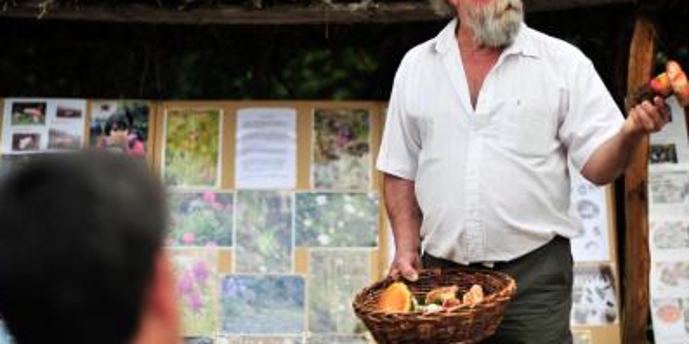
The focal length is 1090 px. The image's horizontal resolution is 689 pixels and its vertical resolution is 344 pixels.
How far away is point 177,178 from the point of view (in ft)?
19.6

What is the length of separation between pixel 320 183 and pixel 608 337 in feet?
5.66

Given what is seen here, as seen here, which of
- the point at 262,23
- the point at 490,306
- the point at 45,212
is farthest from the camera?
the point at 262,23

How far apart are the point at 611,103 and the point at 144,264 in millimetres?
2843

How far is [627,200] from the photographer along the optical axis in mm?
5435

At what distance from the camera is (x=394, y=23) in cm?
577

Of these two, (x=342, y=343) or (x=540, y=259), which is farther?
(x=342, y=343)

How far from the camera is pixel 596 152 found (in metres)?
3.90

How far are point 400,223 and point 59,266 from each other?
295 cm

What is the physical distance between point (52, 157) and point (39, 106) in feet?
15.7

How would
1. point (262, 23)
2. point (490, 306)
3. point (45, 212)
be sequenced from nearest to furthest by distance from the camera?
point (45, 212) → point (490, 306) → point (262, 23)

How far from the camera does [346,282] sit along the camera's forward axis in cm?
579

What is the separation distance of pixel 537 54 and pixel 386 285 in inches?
41.3

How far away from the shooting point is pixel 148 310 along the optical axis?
1.46 meters

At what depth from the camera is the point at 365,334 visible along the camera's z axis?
575cm

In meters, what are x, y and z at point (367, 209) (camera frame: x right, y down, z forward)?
(0.12, 0.20, 5.88)

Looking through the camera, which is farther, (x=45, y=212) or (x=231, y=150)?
(x=231, y=150)

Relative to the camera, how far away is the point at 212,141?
6000 millimetres

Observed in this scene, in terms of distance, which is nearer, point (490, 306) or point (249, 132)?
point (490, 306)

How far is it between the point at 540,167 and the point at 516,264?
1.21ft

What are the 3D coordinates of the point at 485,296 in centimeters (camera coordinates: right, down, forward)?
(49, 44, 382)

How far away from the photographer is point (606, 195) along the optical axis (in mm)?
5784

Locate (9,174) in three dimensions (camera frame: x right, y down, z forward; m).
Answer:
(-0.45, 0.00, 1.50)
